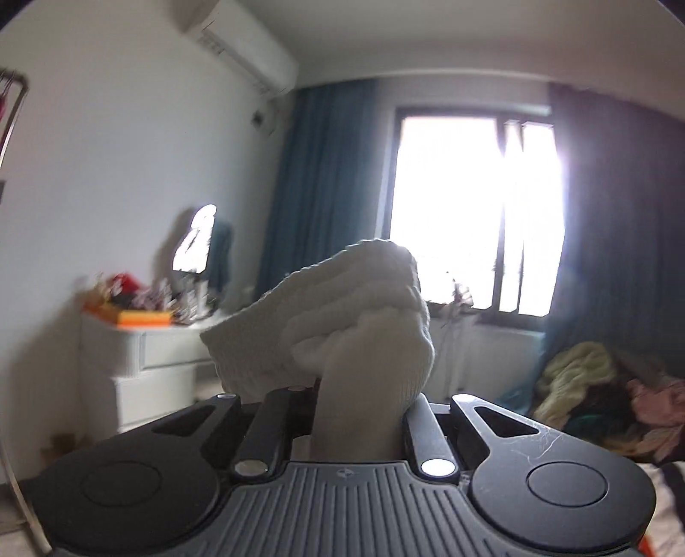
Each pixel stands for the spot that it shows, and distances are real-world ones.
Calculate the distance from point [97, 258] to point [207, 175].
841 mm
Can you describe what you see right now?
I'm in a bedroom-like room, holding up a white knitted piece of fabric in my black gripper, with a bright window, blue curtains, a white dresser and a heap of clothes behind it.
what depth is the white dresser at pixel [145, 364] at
1003 mm
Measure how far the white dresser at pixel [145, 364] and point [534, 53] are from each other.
2886 mm
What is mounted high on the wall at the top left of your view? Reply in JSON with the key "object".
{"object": "air conditioner"}
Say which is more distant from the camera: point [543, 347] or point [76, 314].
point [543, 347]
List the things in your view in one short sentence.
I see a white knitted cloth, a gripper, a window, blue curtains, an air conditioner, a white dresser with a mirror and clutter on it, and a pile of clothes.
